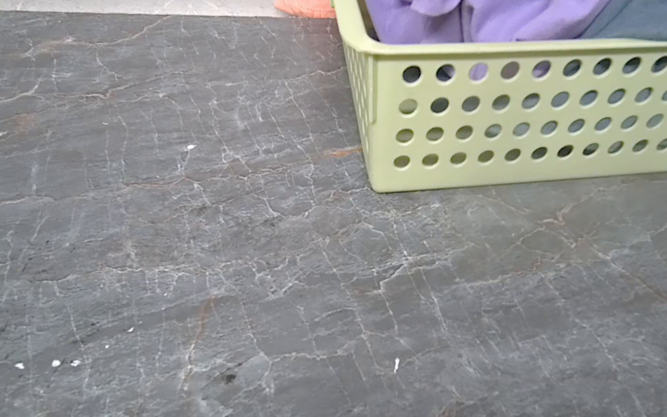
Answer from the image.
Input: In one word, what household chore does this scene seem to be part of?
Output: Laundry
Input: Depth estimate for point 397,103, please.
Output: 217 millimetres.
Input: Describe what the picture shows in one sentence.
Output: A pale green plastic basket with round holes holds purple and grey-blue fabric on a dark grey, stone-patterned surface, with a bit of salmon-orange material behind it.
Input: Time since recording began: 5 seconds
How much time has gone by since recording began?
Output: 5 seconds
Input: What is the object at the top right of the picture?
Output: It is a light green plastic basket with cloth in it.
